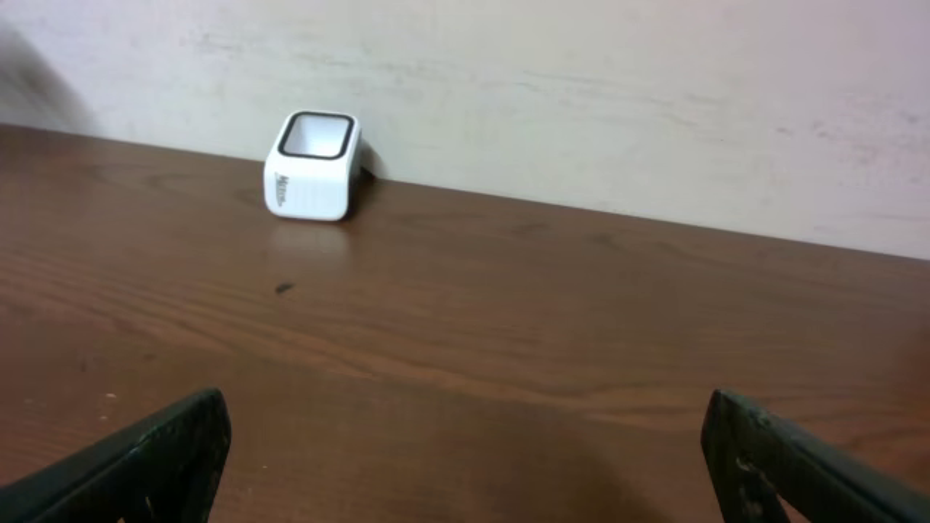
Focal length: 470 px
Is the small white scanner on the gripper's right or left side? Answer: Left
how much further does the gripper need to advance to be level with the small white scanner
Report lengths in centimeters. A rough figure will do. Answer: 41cm
